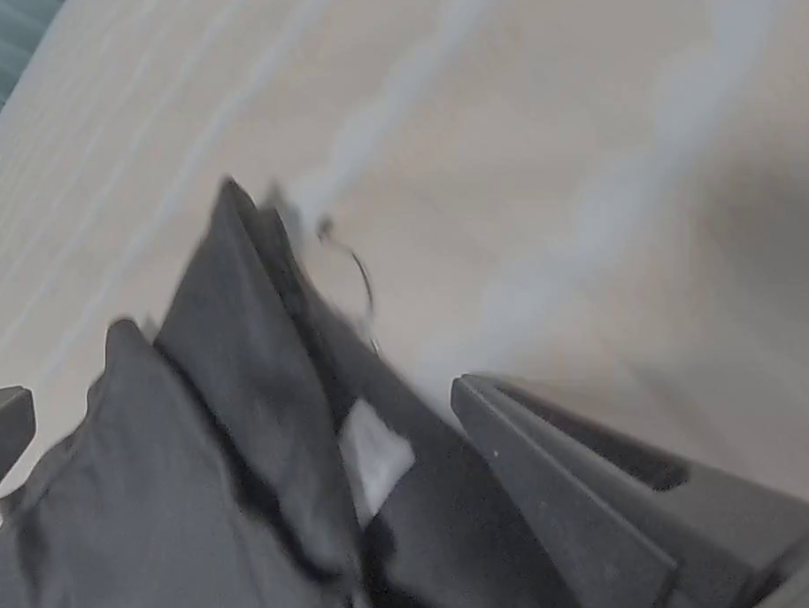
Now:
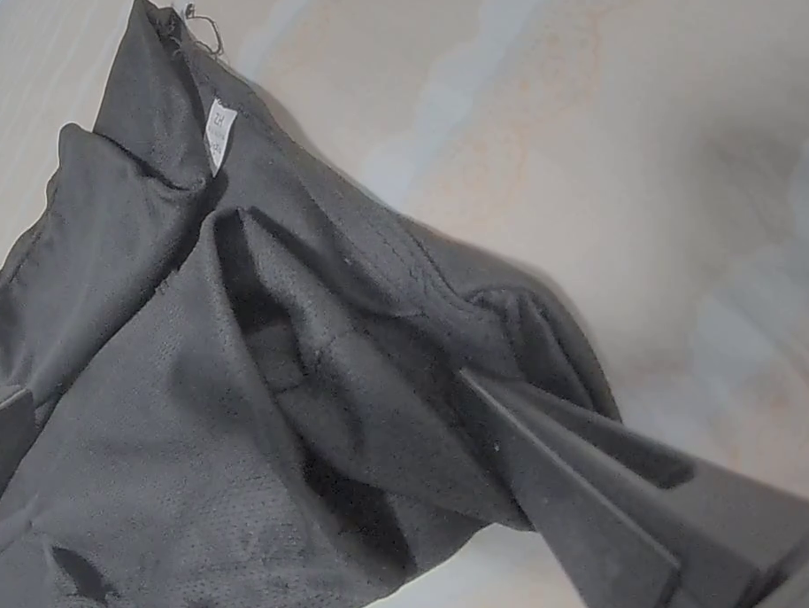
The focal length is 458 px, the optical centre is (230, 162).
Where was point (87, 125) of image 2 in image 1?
[146, 327]
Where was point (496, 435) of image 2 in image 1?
on the gripper
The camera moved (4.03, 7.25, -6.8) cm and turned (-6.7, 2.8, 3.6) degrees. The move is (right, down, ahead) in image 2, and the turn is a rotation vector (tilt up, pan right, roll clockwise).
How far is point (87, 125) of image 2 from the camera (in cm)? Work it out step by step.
Match in image 1: (146, 327)
Lens distortion: small
Without the rotation = (146, 327) rotated by (6.7, -2.8, -3.6) degrees = (135, 275)
Parallax in y = 275 - 125 = 150 px
Pixels from centre = 275 - 162 = 113 px
Depth = (focal length * move down - pixels from centre * move ahead) / parallax = (458 * 7.25 - 113 * (-6.8)) / 150 = (3320.5 - (-768.4)) / 150 = 4088.9 / 150 = 27.3 cm
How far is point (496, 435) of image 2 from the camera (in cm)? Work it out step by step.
Match in image 1: it moves with the camera, so can't triangulate
Depth ≈ 6.8 cm
